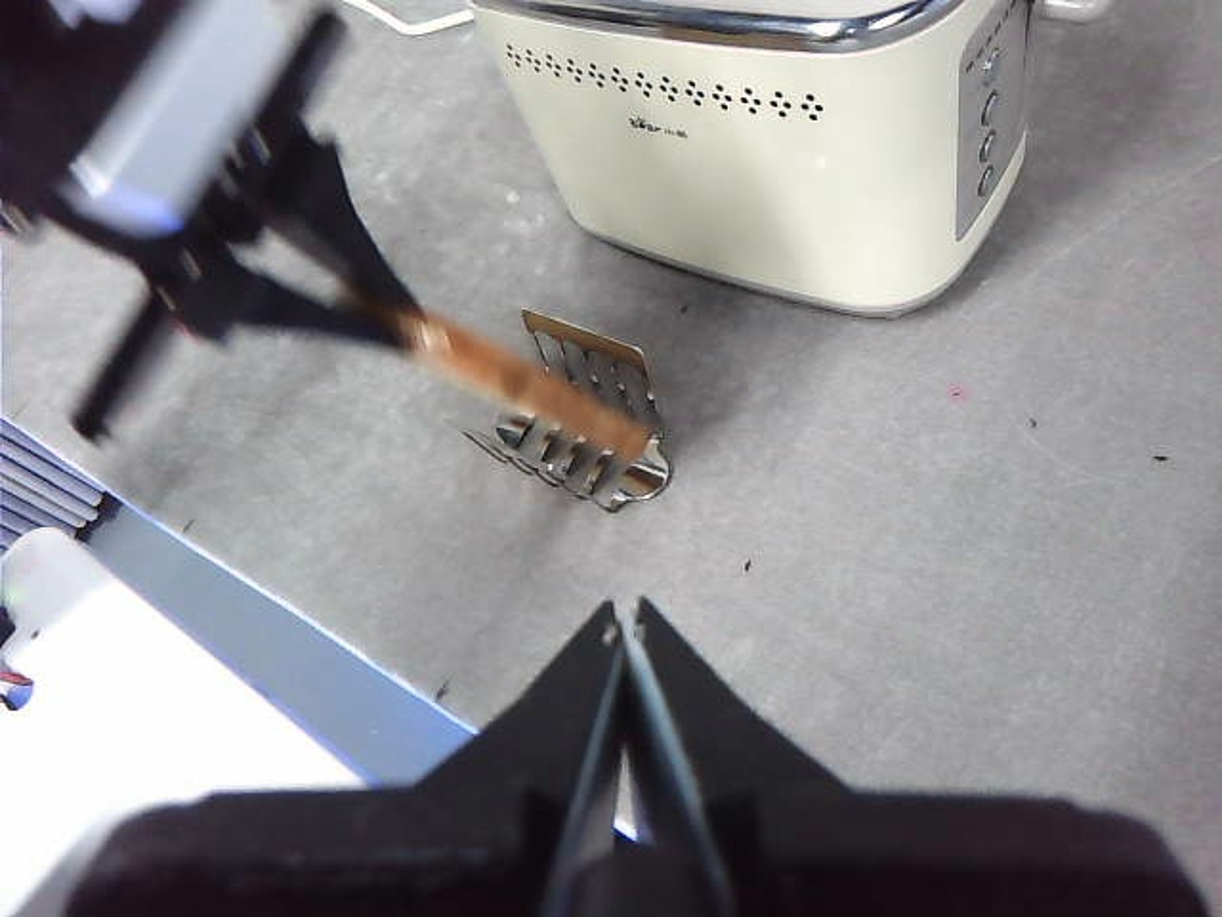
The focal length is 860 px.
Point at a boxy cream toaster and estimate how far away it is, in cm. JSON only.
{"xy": [764, 163], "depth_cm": 37.7}
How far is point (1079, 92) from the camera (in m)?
0.487
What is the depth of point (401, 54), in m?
0.721
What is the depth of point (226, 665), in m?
0.476
